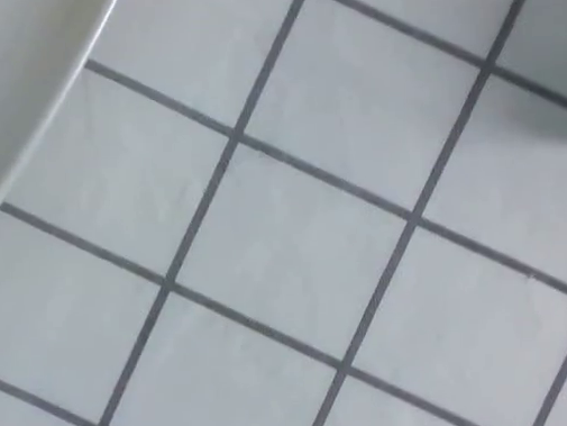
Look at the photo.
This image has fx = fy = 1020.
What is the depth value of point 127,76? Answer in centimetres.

Point 127,76 sits about 25.0 centimetres away.

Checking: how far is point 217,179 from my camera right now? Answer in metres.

Its depth is about 0.251 metres.

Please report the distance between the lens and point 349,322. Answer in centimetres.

It's 25.1 centimetres away.

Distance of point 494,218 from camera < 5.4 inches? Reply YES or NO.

NO.

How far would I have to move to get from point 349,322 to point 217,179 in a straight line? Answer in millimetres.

Roughly 48 millimetres in a straight line.

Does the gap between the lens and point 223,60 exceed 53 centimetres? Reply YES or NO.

NO.

